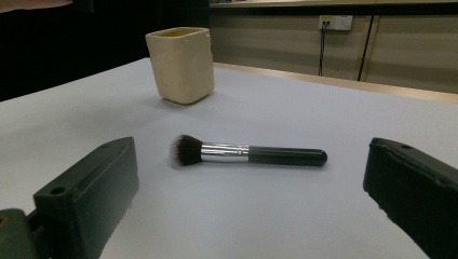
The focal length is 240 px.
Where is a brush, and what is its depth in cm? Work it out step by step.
Position in the image: (192, 151)
Edge pixels: (173, 150), (322, 150)
Span in pixels = 322 - 173 = 149 px
Physical span ≈ 15.4 cm
Distance = focal length × physical span / span in pixels = 240 × 15.4 / 149 = 24.8 cm
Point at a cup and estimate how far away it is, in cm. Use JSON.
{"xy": [178, 45], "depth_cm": 33.4}
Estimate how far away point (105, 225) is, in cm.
7.0
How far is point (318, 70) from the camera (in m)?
1.464
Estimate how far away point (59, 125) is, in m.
0.358
